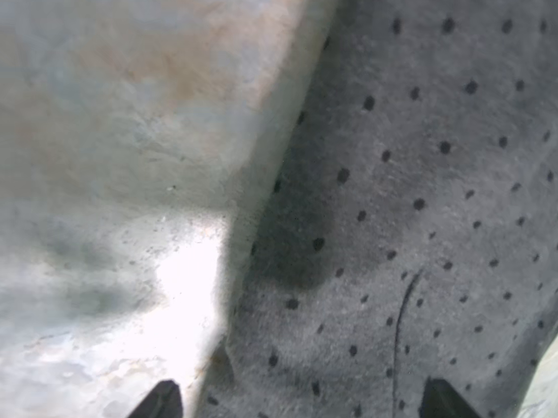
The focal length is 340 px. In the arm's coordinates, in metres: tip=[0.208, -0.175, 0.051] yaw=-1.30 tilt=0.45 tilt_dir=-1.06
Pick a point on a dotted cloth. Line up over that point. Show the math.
Dotted cloth: at (549, 22)
Spot straight below the gripper: (264, 314)
Gap right in the image ≈ 0.110 m
Gap up in the image ≈ 0.092 m
Image right, in the arm's axes = (cos(yaw), sin(yaw)) = (cos(-1.30), sin(-1.30)) = (0.267, -0.964)
Image up, in the arm's axes = (-sin(yaw), cos(yaw)) = (0.964, 0.267)
Move = gap right * image right + gap up * image up = 0.110 * (0.267, -0.964) + 0.092 * (0.964, 0.267) = (0.118, -0.081) m
Goal = tip + move = (0.208, -0.175) + (0.118, -0.081) = (0.326, -0.256) m
Distance to move = sqrt(0.118^2 + (-0.081)^2) = 0.143 m
Lined up before moving (within 0.02 m)? 0.143 >= 0.02, so no
